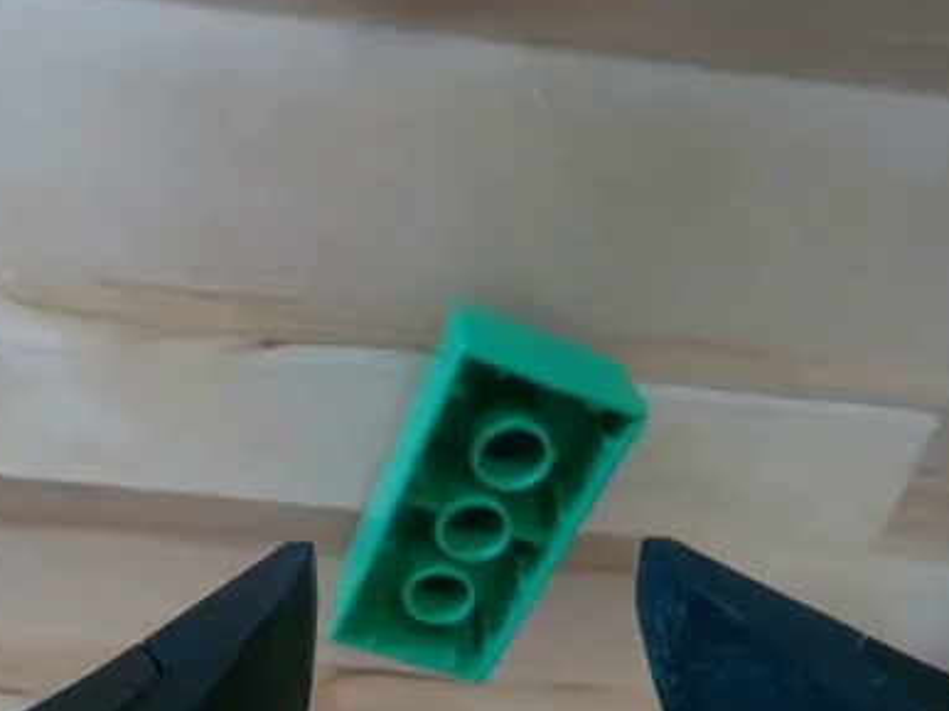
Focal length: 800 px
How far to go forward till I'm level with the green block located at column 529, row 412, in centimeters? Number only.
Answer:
2.8
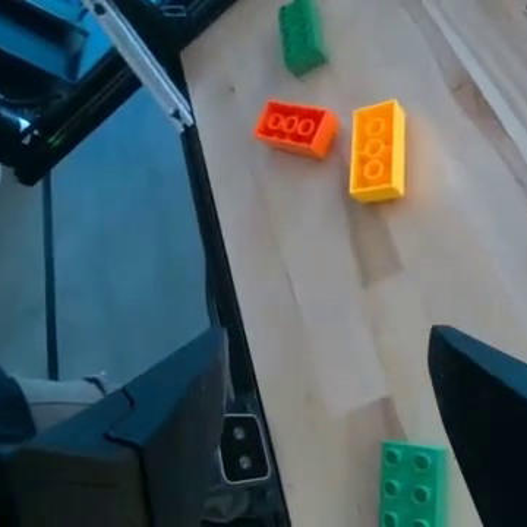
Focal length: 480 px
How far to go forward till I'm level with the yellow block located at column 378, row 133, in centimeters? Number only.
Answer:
24.4
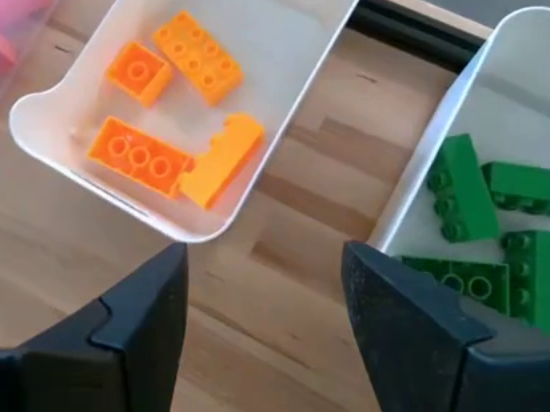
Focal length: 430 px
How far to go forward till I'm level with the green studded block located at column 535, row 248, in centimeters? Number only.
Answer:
12.9
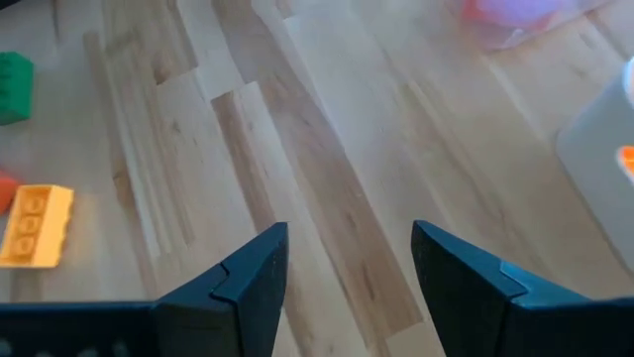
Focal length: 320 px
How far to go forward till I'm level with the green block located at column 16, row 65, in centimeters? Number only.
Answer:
23.3
